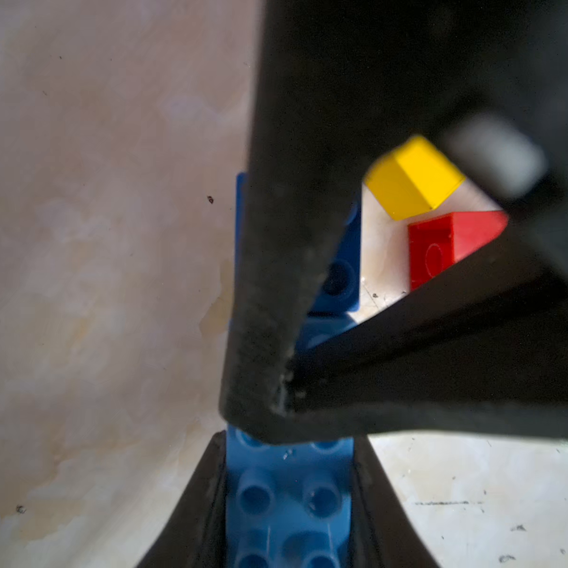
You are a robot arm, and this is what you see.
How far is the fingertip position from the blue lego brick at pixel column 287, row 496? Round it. Close to 2 centimetres.
